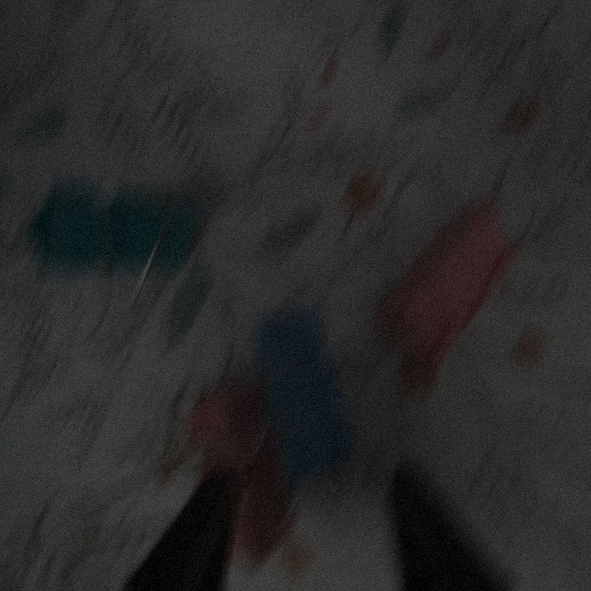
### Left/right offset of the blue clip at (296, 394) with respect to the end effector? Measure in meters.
0.004 m left

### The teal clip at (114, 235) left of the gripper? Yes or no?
yes

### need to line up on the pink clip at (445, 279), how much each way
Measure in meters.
0.049 m right, 0.039 m up

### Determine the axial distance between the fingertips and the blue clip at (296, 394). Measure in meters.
~0.025 m

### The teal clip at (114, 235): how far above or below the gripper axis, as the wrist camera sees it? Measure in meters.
0.053 m up

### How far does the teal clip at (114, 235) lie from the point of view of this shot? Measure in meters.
~0.117 m

